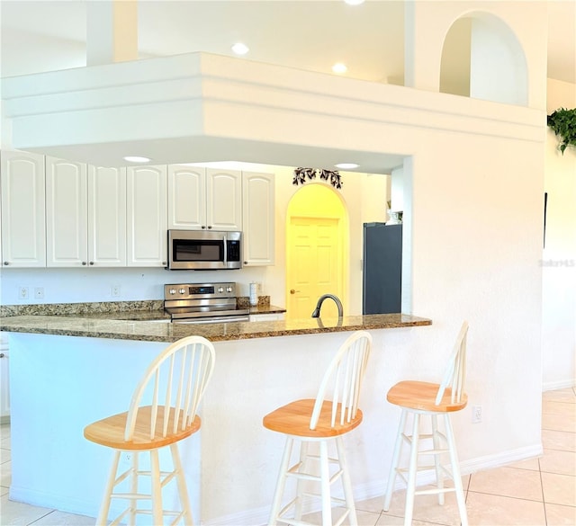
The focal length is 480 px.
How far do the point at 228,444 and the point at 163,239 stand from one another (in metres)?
2.57

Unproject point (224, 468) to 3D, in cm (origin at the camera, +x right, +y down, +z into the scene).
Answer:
(-32, 102, 240)

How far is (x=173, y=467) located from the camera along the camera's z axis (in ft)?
7.72

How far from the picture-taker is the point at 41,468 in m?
2.69

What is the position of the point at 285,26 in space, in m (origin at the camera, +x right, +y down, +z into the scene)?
(-0.02, -1.80, 3.67)

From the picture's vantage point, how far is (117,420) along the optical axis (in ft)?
6.50

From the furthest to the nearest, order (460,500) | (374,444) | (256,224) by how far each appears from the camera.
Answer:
(256,224)
(374,444)
(460,500)

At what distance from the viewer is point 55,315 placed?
4402 mm

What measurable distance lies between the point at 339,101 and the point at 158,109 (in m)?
0.93

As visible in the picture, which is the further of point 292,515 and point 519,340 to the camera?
point 519,340

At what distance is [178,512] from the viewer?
7.08 feet

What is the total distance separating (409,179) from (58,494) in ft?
8.72

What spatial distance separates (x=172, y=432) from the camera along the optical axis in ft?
6.11

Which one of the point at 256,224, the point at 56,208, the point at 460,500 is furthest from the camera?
the point at 256,224

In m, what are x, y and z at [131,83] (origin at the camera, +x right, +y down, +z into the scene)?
(-0.74, -0.86, 2.30)

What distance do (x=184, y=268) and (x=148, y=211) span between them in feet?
2.06

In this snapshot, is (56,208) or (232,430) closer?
(232,430)

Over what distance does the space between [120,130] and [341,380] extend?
5.63ft

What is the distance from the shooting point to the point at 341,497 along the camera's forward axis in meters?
2.66

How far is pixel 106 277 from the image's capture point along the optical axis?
15.2 feet

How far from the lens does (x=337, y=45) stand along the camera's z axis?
4012mm

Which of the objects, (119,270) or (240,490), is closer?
(240,490)

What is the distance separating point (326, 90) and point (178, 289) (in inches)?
116
